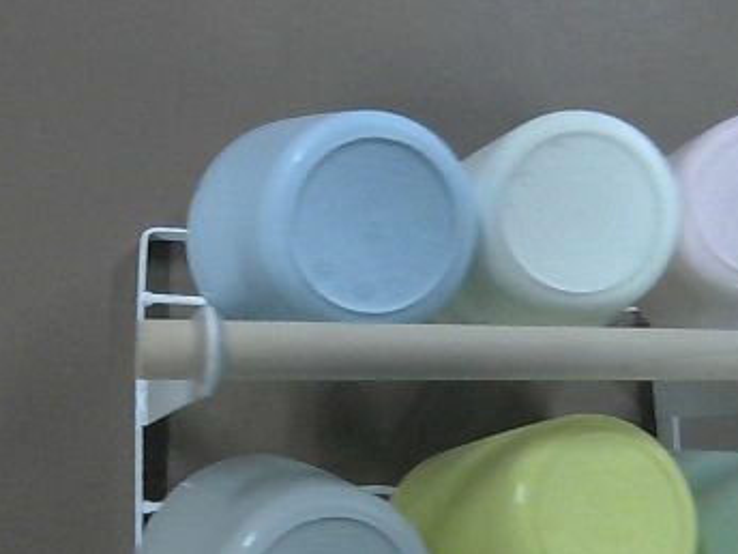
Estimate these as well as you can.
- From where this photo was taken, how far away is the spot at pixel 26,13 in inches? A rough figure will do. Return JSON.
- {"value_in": 16}
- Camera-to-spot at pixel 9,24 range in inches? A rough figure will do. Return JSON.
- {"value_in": 15}
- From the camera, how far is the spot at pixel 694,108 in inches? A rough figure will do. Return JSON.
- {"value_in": 19}
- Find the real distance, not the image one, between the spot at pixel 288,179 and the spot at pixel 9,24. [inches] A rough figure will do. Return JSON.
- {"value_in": 8}
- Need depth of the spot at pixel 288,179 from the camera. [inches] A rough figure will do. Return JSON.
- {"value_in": 10}
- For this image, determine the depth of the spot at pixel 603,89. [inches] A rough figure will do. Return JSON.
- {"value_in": 18}
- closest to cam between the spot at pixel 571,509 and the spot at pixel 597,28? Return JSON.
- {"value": "spot at pixel 571,509"}
